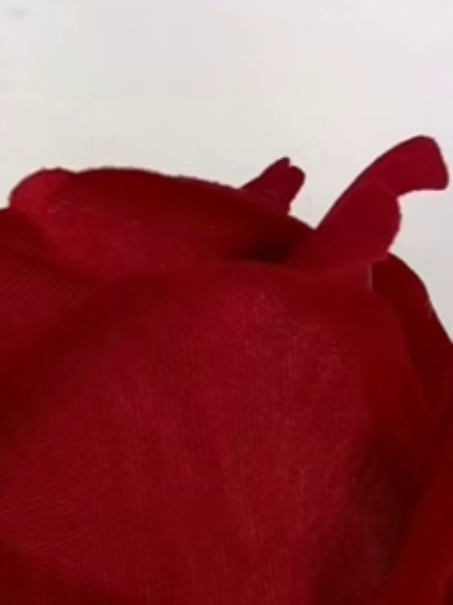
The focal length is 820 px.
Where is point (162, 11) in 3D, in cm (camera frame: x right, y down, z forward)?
(-1.6, -7.3, 21.2)

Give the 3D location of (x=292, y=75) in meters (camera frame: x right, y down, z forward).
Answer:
(0.016, -0.056, 0.210)

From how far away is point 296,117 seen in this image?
0.208 m

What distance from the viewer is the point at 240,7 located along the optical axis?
0.212m

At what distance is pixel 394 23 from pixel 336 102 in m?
0.025

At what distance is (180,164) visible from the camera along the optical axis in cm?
20.6

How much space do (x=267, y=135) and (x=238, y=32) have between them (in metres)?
0.028

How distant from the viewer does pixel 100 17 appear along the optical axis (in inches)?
8.31

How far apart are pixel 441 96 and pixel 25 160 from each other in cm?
10.5

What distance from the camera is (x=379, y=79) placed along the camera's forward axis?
210 mm

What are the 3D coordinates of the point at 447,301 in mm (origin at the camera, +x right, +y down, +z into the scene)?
(54, 0, 202)

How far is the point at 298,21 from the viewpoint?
212 mm

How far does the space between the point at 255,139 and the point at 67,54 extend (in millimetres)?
53

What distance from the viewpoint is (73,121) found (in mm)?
207

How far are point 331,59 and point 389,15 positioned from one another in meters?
0.019

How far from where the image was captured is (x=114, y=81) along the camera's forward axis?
20.9cm

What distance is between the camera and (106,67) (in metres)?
0.209
